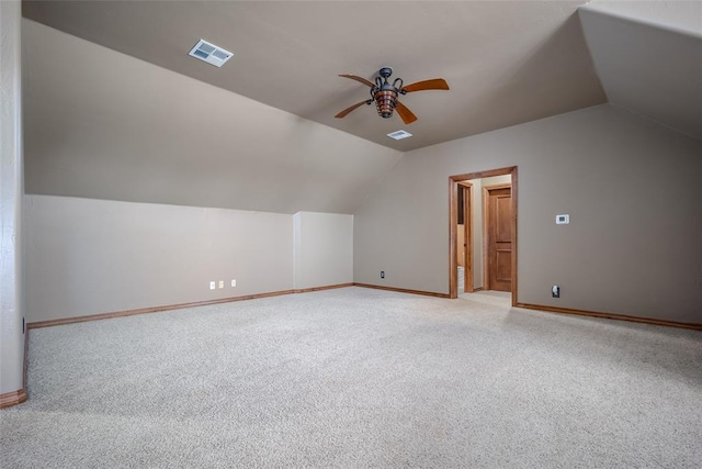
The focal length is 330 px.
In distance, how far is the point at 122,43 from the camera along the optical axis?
2.82 metres

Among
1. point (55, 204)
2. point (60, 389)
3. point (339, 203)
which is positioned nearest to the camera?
point (60, 389)

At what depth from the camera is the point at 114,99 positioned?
3.30 metres

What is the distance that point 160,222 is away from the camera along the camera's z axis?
15.4 feet

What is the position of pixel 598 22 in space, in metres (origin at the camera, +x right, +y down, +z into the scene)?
(1.89, -1.62, 2.50)

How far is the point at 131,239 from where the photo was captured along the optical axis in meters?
4.42

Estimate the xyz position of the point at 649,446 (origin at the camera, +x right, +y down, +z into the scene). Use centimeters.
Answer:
(143, 101, 156)

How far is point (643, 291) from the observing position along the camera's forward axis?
3891mm

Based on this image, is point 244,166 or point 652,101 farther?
point 244,166

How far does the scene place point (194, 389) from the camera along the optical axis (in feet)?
7.11

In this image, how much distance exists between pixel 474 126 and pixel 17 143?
4.97m

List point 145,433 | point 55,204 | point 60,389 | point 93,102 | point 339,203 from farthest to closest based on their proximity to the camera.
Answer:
point 339,203, point 55,204, point 93,102, point 60,389, point 145,433

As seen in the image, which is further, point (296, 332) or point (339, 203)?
point (339, 203)

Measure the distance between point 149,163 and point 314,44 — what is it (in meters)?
2.67

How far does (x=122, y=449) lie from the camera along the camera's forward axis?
153 cm

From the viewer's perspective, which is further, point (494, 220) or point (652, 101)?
point (494, 220)

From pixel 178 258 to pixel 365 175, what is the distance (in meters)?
3.55

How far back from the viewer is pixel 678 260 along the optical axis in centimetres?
370

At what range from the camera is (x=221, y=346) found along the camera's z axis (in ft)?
10.0

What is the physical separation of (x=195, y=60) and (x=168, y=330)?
2807mm

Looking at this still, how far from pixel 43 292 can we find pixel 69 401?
2.61 m

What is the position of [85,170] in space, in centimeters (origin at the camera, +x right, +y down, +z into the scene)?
(-314, -75, 385)

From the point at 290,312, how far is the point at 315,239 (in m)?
2.28
